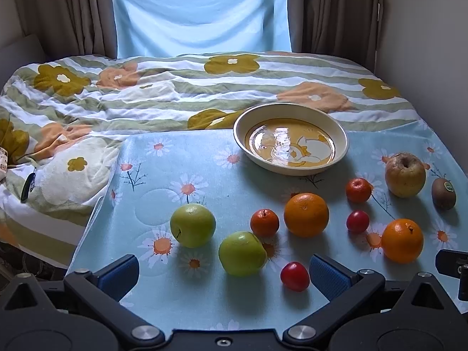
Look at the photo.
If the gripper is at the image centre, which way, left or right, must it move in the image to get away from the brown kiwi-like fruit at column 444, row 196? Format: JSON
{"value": "left"}
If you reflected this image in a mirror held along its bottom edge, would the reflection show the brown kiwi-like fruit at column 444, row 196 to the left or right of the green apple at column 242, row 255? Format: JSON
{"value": "right"}
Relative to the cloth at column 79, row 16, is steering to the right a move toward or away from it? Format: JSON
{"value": "away from"}
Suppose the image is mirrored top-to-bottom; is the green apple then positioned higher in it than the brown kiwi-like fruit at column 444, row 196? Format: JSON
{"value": "yes"}
